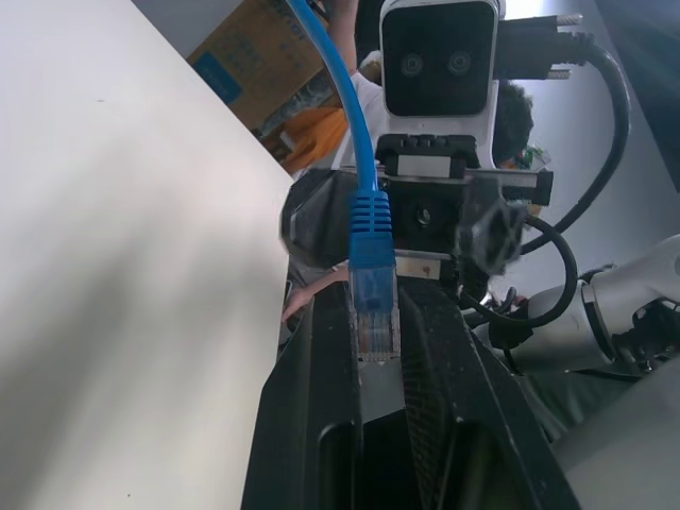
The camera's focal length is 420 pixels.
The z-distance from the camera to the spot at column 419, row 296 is 9 centimeters.
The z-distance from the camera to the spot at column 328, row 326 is 8 centimeters.
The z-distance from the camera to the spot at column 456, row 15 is 14 centimeters.
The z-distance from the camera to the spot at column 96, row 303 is 23 centimeters.
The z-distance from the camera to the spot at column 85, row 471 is 17 centimeters.
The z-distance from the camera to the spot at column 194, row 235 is 35 centimeters.
